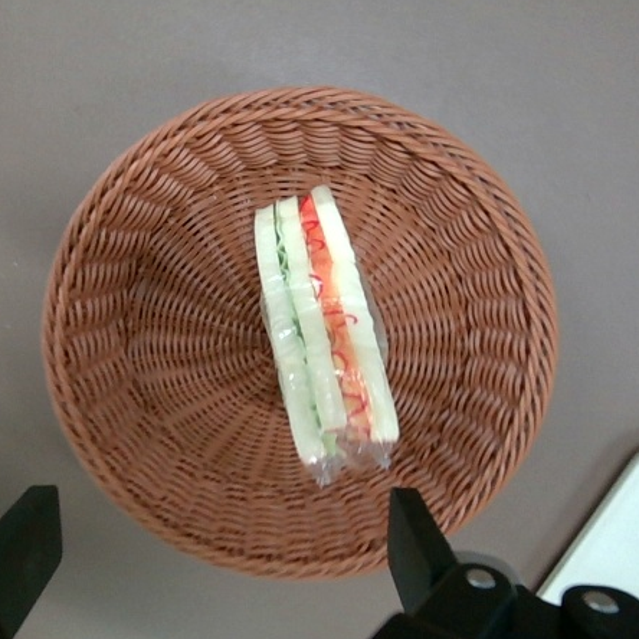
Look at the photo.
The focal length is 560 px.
Input: i wonder if the basket at pixel (153, 369) is wider than 15 cm
(yes/no)
Output: yes
Input: Please report the distance between the lens and the basket at pixel (153, 369).
Output: That's 36.9 cm.
